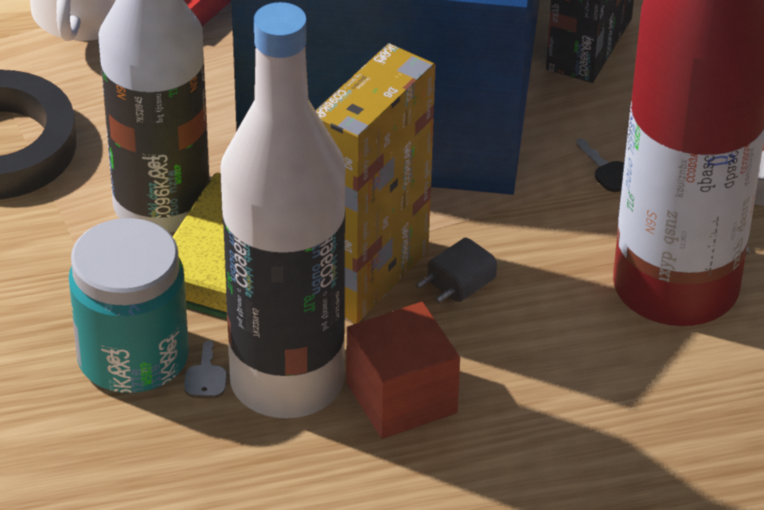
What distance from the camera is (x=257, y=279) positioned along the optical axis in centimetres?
154.7

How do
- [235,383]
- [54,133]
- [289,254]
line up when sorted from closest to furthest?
[289,254], [235,383], [54,133]

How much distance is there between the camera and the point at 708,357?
1.675 meters

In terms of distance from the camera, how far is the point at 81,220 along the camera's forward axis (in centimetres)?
176.3

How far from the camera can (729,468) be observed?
1605 mm

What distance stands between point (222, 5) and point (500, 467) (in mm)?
507

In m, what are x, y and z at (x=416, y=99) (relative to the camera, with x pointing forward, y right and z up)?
(1.625, 0.022, 0.101)

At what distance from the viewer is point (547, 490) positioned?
1.589 m

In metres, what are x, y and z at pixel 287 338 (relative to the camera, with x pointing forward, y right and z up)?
(1.579, -0.059, -0.052)

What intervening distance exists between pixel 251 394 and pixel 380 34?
265 millimetres

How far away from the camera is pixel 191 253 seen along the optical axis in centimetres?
170.1

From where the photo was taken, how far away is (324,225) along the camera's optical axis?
5.002 ft

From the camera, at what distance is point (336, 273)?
156.5cm

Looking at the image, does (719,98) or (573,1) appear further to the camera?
(573,1)

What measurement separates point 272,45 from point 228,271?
0.184 meters

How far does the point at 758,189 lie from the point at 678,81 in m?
0.241

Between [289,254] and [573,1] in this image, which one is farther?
[573,1]
